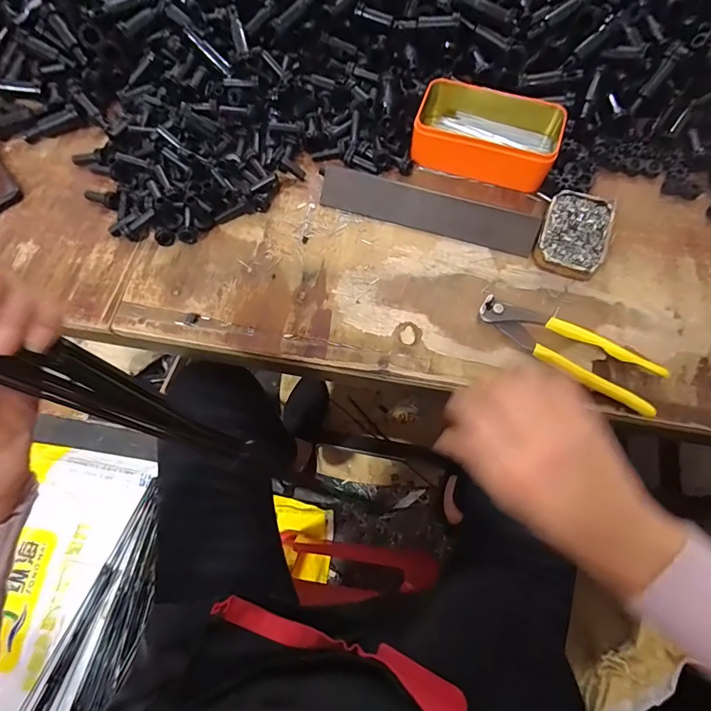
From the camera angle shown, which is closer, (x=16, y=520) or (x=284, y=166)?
(x=16, y=520)

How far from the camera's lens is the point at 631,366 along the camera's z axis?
38.3 cm

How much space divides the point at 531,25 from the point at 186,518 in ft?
2.107

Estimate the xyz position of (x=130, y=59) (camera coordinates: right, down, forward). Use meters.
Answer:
(-0.247, -0.326, 0.476)

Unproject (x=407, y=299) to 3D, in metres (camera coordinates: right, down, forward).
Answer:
(0.051, -0.054, 0.419)

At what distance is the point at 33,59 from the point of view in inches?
19.11

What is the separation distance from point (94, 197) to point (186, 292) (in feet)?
0.486

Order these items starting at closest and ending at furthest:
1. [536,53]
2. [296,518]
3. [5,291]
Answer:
[5,291]
[536,53]
[296,518]

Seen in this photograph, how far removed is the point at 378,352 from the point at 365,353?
0.037 ft

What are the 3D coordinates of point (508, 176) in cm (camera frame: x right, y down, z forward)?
(15.8, -18.5, 44.7)

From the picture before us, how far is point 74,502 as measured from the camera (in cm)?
102.7

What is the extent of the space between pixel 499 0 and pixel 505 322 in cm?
36.0

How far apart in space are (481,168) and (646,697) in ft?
1.661

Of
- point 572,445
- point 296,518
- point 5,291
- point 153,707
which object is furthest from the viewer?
point 296,518

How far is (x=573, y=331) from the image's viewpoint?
38.8 cm

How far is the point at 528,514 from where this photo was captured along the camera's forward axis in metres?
0.283

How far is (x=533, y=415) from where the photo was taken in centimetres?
27.0

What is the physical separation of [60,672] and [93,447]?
0.473m

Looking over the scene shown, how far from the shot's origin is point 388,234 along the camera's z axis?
0.441 metres

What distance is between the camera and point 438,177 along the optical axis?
1.517 ft

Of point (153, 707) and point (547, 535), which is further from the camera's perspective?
point (153, 707)

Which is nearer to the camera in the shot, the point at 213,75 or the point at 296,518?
the point at 213,75

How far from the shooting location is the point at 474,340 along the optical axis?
400 mm
